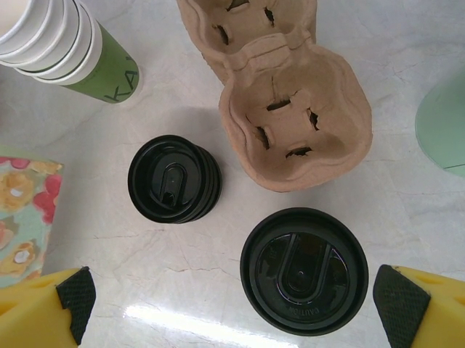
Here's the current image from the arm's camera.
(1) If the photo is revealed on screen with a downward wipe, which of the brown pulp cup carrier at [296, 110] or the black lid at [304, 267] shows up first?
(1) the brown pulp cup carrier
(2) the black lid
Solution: (1) the brown pulp cup carrier
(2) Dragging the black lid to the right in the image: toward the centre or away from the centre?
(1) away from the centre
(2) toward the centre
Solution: (1) away from the centre
